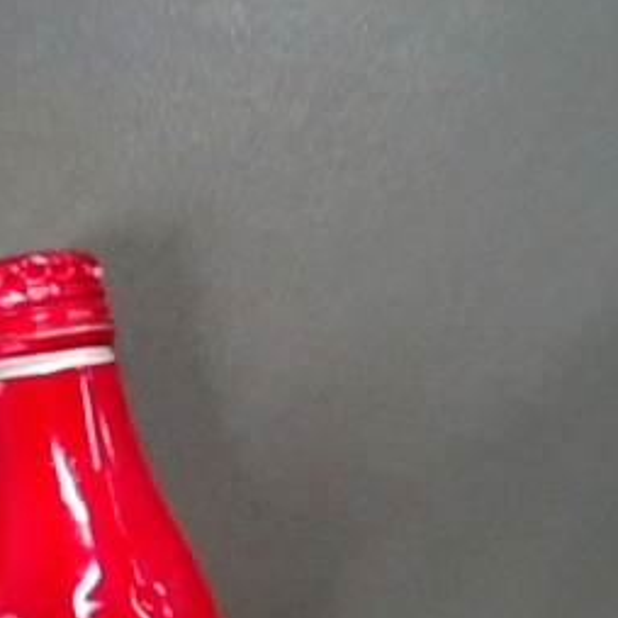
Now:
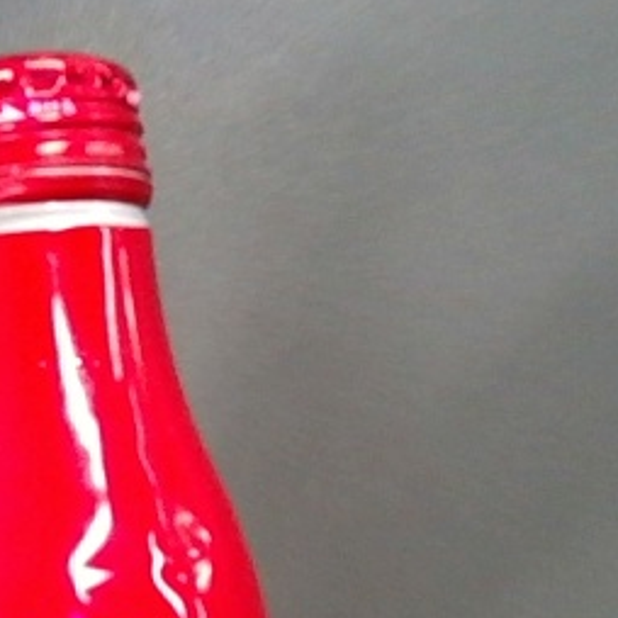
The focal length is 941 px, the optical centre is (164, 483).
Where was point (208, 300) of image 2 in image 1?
[201, 356]
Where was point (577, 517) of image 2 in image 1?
out of view
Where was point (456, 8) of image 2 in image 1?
[475, 10]
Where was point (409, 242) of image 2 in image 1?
[430, 279]
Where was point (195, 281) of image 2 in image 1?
[186, 335]
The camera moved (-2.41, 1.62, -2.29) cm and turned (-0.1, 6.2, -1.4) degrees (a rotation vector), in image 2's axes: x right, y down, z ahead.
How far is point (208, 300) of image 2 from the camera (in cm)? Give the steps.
In image 1: (201, 356)
Lens distortion: small
Corrected for the turn = (201, 356) rotated by (0.1, -6.2, 1.4) degrees = (102, 354)
Shift in x = 102 - 208 = -106 px
Pixels from centre = 102 - 164 = -62 px
Depth = (focal length · move right - pixels from centre · move ahead) / shift = (941 · (-2.41) - (-62) · (-2.29)) / (-106) = (-2267.81 - 141.98) / (-106) = -2409.79 / (-106) = 22.7 cm
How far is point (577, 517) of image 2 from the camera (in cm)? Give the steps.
In image 1: out of view, so can't triangulate
Depth by eye ≈ 24.1 cm
